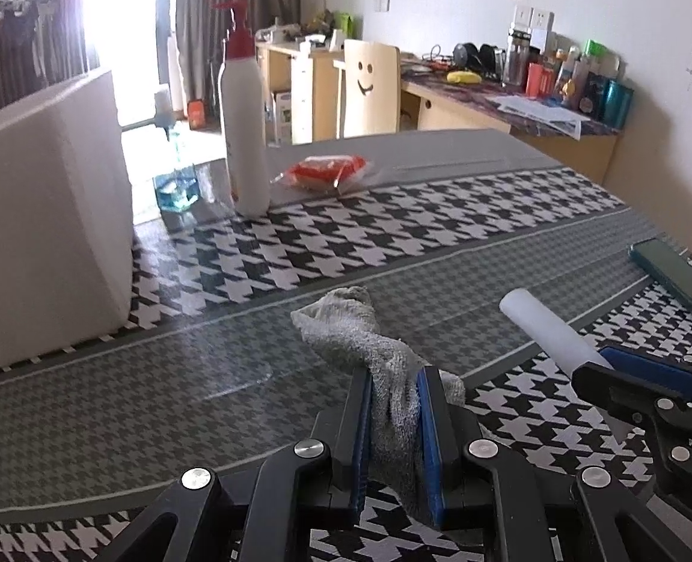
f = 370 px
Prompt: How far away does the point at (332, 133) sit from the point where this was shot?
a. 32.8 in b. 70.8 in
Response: b.

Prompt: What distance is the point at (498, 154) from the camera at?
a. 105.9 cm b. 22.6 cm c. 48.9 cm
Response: c.

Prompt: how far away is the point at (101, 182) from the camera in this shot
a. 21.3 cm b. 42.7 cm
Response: a.

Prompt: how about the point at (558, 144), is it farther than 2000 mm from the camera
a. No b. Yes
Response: a.

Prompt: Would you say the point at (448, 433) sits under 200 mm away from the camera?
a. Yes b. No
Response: a.

